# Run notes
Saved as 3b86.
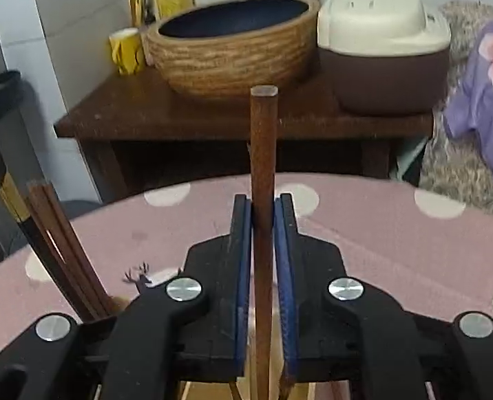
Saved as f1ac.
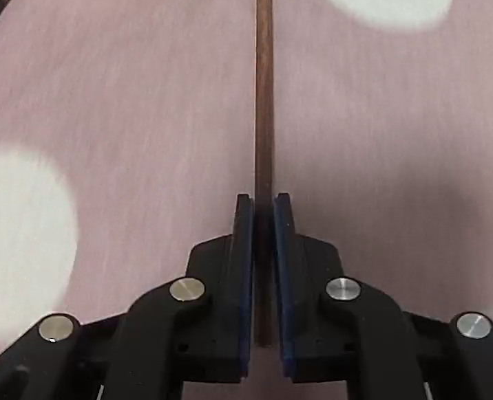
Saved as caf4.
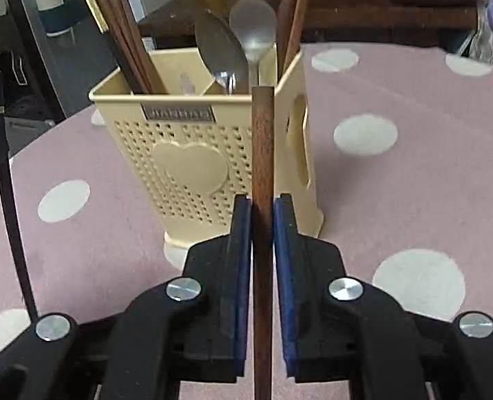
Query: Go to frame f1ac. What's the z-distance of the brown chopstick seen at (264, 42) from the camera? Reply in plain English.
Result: Close to 0.159 m.
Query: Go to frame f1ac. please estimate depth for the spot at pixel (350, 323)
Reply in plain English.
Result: That's 0.076 m.
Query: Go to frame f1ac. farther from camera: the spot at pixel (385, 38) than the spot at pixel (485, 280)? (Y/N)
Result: Y
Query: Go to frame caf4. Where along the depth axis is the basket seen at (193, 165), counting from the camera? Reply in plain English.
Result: 0.283 m from the camera.
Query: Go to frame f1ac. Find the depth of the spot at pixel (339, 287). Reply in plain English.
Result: Depth: 0.082 m.
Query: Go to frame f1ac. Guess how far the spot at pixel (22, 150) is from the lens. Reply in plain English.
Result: Roughly 0.148 m from the viewpoint.
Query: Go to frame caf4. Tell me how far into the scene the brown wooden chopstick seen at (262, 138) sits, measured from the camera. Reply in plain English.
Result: Around 0.129 m.
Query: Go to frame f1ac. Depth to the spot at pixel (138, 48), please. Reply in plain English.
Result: The camera is 0.162 m from the spot at pixel (138, 48).
